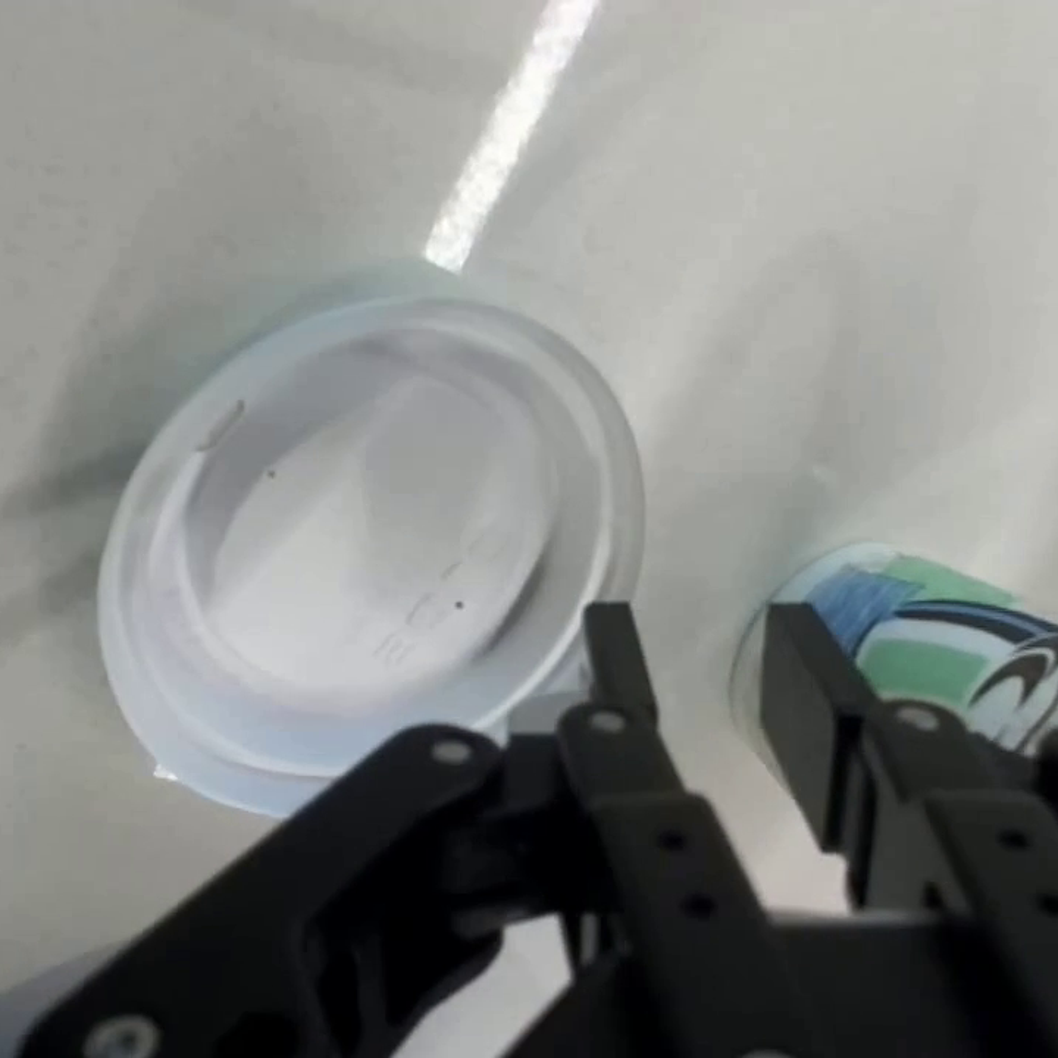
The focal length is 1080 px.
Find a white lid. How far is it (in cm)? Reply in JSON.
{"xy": [375, 531], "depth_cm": 19.2}
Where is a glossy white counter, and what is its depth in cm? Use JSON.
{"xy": [860, 175], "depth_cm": 20.4}
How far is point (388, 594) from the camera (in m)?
0.199
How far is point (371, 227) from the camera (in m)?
0.169
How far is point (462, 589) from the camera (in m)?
0.206
